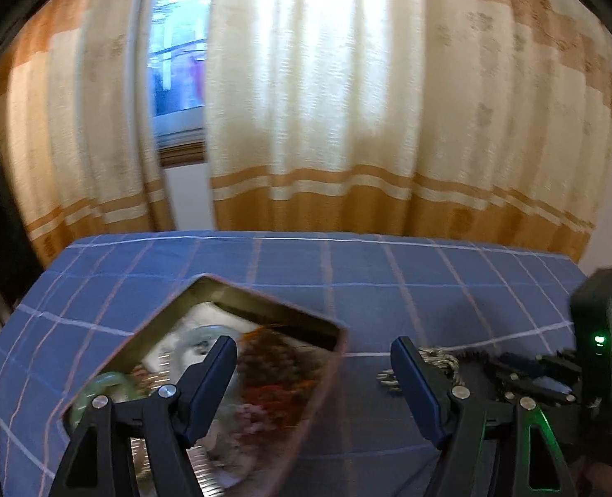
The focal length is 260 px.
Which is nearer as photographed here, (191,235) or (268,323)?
(268,323)

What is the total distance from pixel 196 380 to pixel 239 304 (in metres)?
0.150

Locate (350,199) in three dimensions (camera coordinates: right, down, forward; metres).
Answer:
(0.129, -0.144, 0.722)

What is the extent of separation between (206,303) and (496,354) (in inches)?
12.19

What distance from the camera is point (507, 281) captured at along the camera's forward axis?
296mm

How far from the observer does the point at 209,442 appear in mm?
134

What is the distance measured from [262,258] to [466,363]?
10.44 inches

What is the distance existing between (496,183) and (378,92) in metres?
0.514

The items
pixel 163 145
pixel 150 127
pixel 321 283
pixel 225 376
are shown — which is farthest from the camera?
pixel 163 145

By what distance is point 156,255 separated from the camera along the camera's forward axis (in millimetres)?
323

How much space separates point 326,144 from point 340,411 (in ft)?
1.900

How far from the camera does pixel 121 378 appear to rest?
13.0 cm

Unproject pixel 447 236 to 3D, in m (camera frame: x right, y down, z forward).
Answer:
(0.457, -0.048, 0.737)

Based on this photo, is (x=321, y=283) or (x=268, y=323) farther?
(x=321, y=283)

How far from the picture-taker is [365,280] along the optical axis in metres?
0.293

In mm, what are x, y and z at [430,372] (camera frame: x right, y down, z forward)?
(45, 44, 77)

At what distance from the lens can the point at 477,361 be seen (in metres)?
0.189

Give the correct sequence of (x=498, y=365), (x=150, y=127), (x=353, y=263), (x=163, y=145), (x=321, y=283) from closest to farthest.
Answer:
(x=498, y=365)
(x=321, y=283)
(x=353, y=263)
(x=150, y=127)
(x=163, y=145)

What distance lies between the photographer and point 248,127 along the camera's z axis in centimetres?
61.2

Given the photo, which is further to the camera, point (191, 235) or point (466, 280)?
point (191, 235)

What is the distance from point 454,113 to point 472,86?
0.115 meters

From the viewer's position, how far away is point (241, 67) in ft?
1.653

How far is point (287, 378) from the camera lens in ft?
0.525
